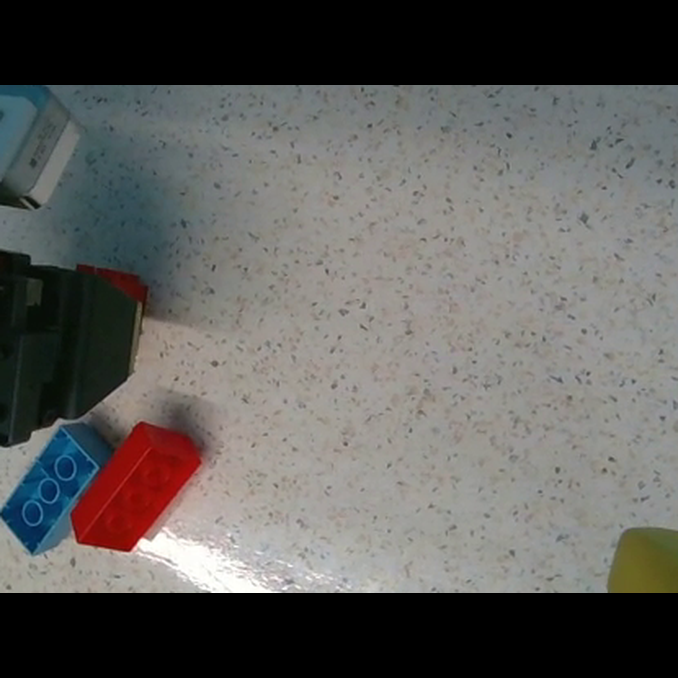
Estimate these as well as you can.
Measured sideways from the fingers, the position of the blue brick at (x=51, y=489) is 5 inches to the left.
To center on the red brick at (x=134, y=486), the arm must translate left.
